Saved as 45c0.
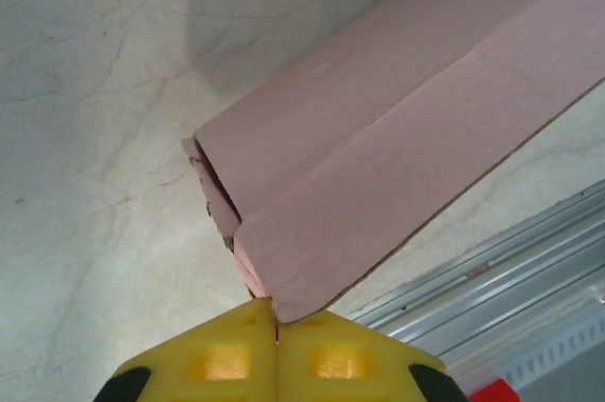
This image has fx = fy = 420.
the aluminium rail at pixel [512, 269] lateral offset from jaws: 18.8 centimetres to the right
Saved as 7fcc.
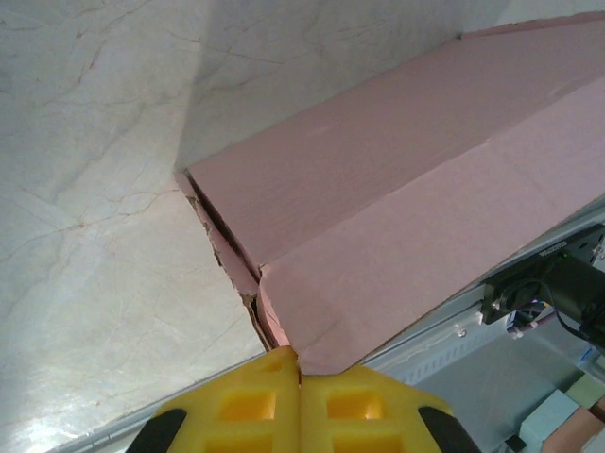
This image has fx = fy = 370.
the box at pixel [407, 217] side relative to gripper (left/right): right
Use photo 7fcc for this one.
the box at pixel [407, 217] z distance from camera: 10.1 centimetres
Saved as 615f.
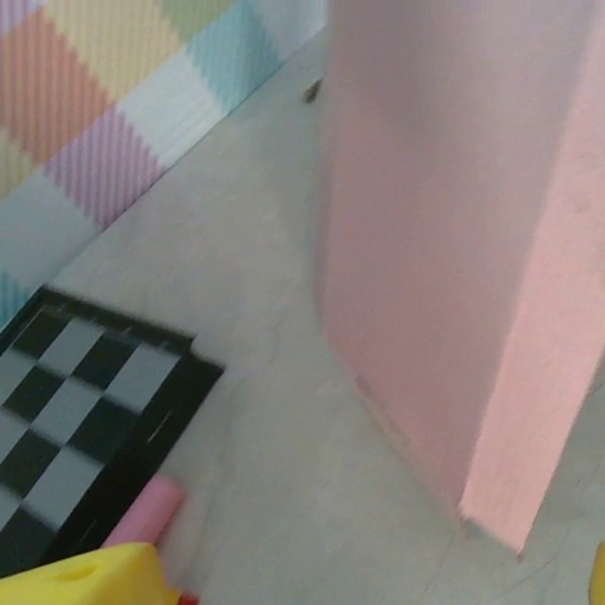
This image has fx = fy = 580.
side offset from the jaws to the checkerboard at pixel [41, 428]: 21.6 centimetres to the left
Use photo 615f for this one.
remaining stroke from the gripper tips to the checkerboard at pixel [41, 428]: 25.1 centimetres
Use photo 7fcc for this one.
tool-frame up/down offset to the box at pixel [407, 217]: 3.1 centimetres up
